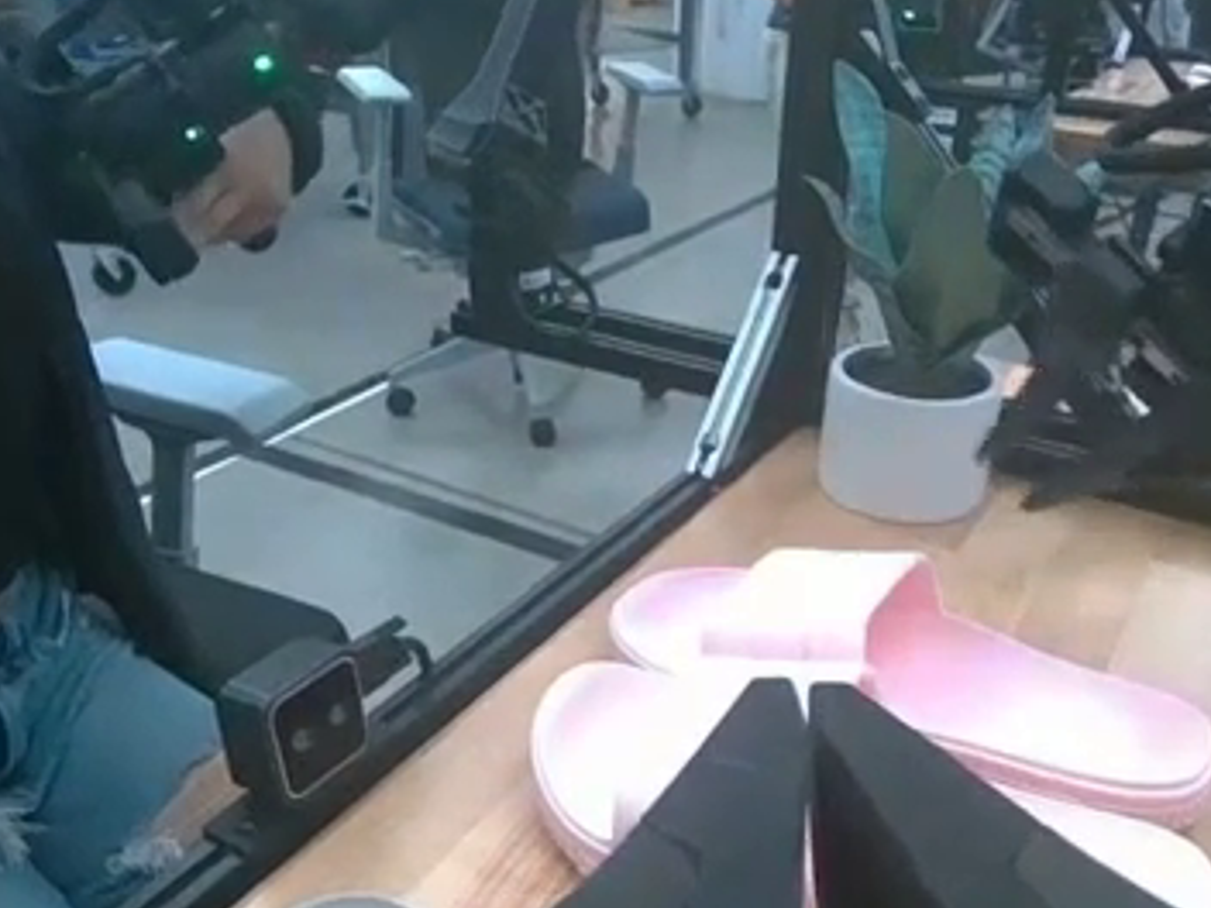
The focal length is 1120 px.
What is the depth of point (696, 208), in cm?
381.0
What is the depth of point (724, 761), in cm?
8.5
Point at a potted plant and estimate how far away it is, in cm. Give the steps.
Position in the image: (913, 386)
Opposite edges: (874, 518), (932, 140)
Apparent size = sqrt((932 - 874)^2 + (518 - 140)^2) = 382 px
Real size ≈ 20.3 cm
Depth = focal length * real size / apparent size = 1120 * 20.3 / 382 = 59.5 cm
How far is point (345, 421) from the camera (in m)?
2.755
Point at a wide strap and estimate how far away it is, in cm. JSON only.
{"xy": [789, 624], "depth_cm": 43.8}
